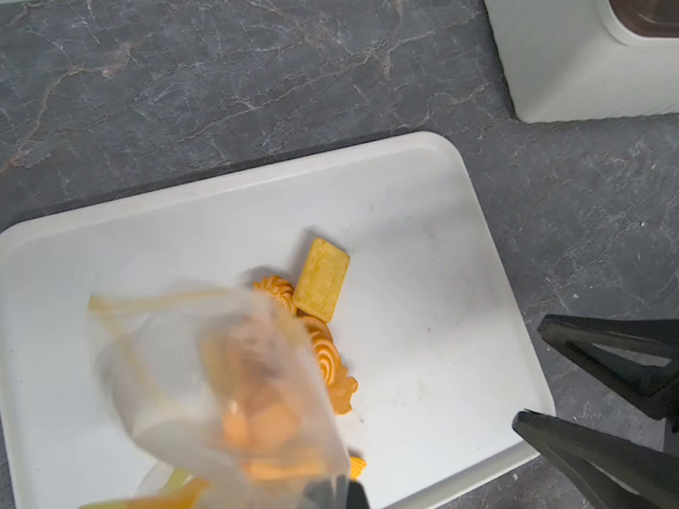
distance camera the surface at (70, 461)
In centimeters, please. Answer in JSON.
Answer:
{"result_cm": 28}
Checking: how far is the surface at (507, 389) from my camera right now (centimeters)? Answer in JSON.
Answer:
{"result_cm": 36}
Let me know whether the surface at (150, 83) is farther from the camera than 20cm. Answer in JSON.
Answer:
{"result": true}
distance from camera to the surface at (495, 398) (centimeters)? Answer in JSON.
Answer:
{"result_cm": 36}
